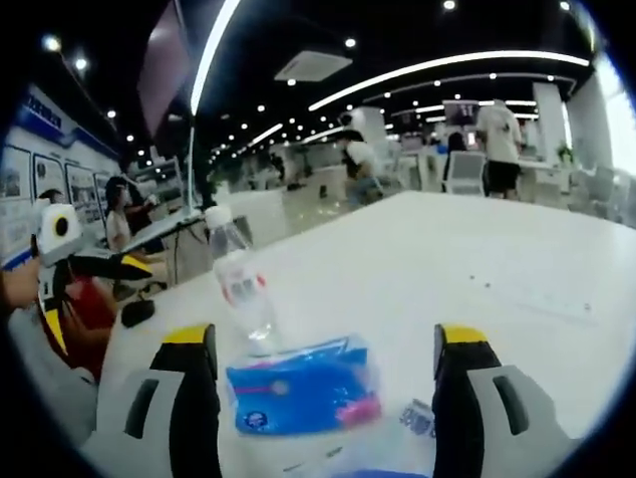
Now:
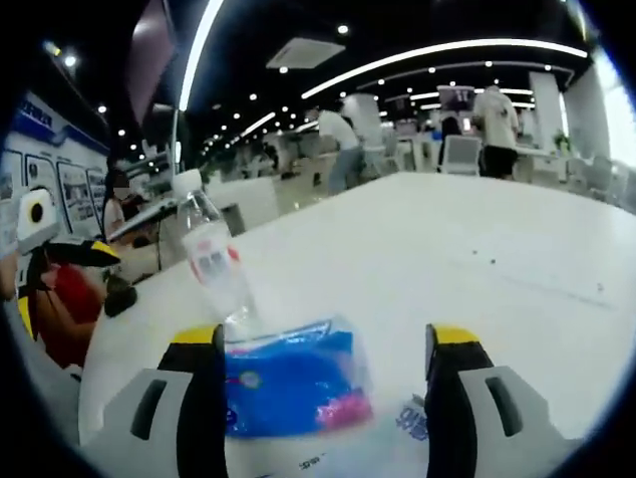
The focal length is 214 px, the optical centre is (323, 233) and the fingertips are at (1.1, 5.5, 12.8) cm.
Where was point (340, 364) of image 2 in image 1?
[356, 374]
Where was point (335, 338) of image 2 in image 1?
[352, 353]
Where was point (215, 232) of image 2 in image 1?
[246, 260]
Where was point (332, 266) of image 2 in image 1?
[346, 287]
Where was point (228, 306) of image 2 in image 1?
[253, 324]
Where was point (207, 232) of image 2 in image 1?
[238, 260]
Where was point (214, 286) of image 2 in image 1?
[242, 307]
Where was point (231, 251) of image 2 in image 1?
[260, 278]
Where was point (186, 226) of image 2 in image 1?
[219, 255]
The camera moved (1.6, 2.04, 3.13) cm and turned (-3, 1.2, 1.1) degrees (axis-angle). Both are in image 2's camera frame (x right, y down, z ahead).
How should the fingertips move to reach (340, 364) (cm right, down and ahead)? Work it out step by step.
Match in image 1: (356, 374)
Lens distortion: too large to triangulate
Estimated depth ≈ 12.4 cm
Right of the camera ≈ 1.2 cm
Down from the camera ≈ 8.8 cm
From the fingertips = (right, down, depth) − fingertips = (1.2, 8.8, 12.4) − (1.1, 5.5, 12.8) = (0.1, 3.3, -0.4) cm
If I closed now, would that point be between the fingertips? no
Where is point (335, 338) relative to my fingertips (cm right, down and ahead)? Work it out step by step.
Match in image 1: (352, 353)
Lens distortion: too large to triangulate
Estimated depth ≈ 13.3 cm
Right of the camera ≈ 0.8 cm
Down from the camera ≈ 7.2 cm
From the fingertips = (right, down, depth) − fingertips = (0.8, 7.2, 13.3) − (1.1, 5.5, 12.8) = (-0.3, 1.7, 0.5) cm
If I closed now, would that point be between the fingertips? maybe
